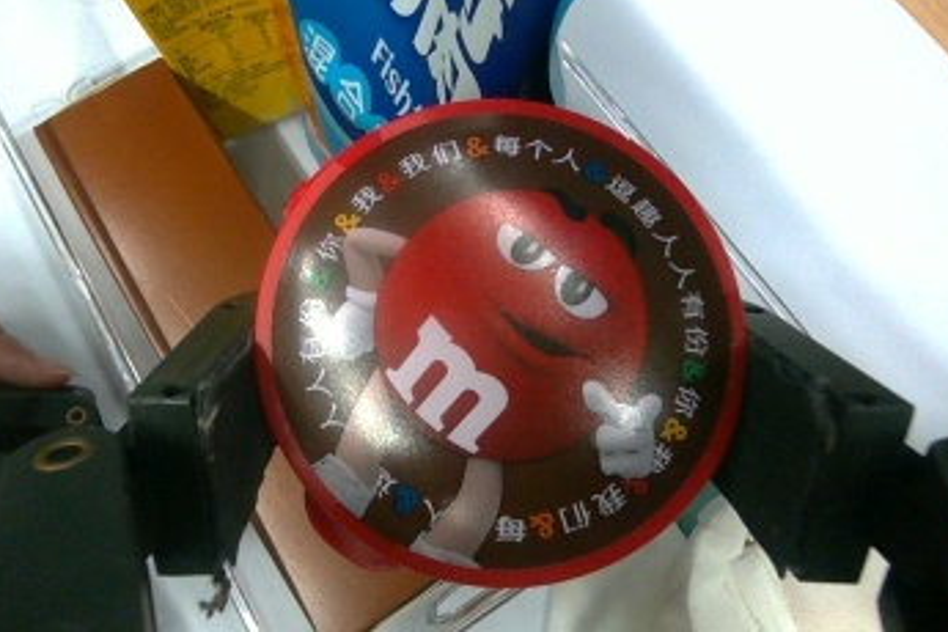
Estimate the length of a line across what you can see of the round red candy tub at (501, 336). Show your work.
True size: about 6.6 cm
Edges: (256, 343), (746, 343)
Size in the image = 746 - 256 = 490 px
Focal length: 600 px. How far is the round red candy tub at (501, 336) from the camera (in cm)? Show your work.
Depth = focal length * true size / size in the image = 600 * 6.6 / 490 = 8.1 cm
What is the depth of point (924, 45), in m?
0.26
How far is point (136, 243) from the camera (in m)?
0.18
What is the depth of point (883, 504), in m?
0.07
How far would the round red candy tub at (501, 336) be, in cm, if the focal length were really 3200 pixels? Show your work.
Depth = focal length * true size / size in the image = 3200 * 6.6 / 490 = 43.1 cm
